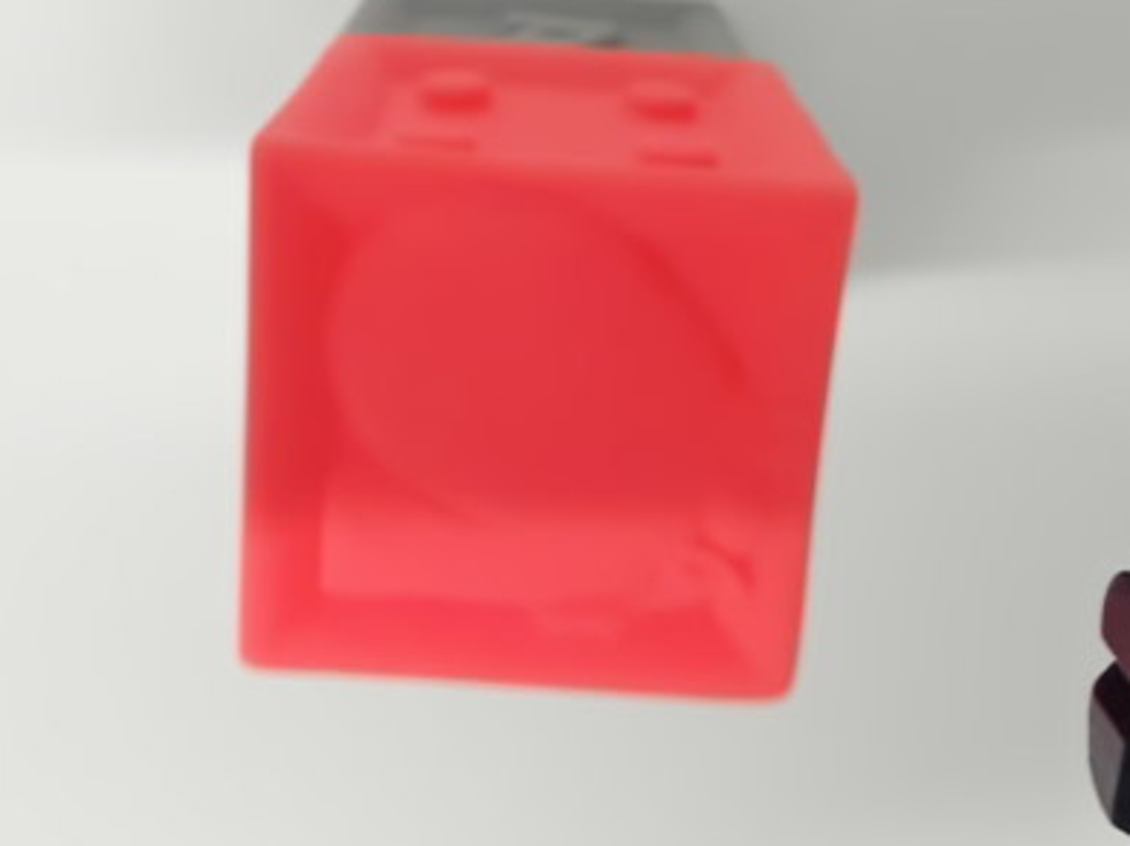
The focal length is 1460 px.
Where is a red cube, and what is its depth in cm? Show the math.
Pixel: (554, 262)
Edges: (253, 321), (826, 360)
Apparent span = sqrt((826 - 253)**2 + (360 - 321)**2) = 574 px
Real span ~ 5.3 cm
Depth = focal length * real span / apparent span = 1460 * 5.3 / 574 = 13.5 cm
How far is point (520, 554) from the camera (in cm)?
14.2
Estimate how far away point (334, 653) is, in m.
0.15
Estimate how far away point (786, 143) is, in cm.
15.0
